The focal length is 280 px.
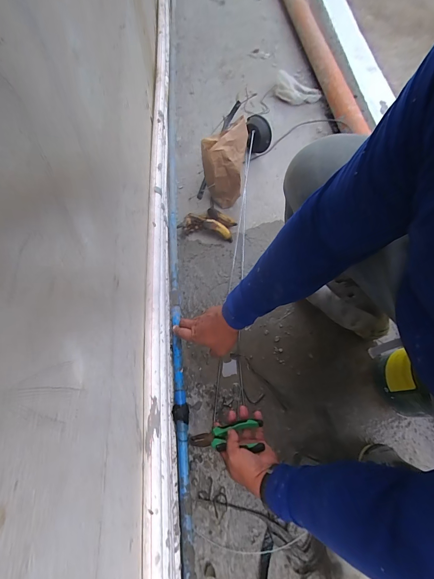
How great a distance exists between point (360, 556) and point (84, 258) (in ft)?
1.347

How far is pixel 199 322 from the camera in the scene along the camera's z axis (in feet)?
1.954

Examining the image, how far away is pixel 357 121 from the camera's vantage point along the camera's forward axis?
1.028 metres

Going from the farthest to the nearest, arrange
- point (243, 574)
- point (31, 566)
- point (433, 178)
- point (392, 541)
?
point (243, 574) > point (392, 541) > point (433, 178) > point (31, 566)

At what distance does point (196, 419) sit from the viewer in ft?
2.178

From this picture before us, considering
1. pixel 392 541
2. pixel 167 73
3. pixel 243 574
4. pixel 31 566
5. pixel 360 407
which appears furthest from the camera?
pixel 167 73

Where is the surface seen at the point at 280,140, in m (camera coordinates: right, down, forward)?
(0.244, -0.570, 1.069)

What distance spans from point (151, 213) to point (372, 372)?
2.216 ft

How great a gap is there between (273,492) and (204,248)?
62.0 cm

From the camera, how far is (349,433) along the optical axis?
0.663 metres

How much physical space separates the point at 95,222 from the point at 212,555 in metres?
0.680

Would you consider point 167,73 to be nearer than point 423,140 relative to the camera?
No

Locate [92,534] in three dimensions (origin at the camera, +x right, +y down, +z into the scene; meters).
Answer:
(-0.099, 0.194, 0.222)

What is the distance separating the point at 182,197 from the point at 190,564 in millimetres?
929

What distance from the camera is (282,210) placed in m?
0.930

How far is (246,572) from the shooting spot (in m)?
0.555

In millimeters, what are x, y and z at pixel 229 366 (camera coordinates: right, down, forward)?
(33, 198, 714)

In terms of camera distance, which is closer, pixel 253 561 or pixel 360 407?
pixel 253 561

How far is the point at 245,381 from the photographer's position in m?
0.702

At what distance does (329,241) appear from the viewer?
370 mm

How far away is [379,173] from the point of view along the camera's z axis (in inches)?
10.56

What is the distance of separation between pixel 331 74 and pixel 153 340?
1.255 meters

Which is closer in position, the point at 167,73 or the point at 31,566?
the point at 31,566
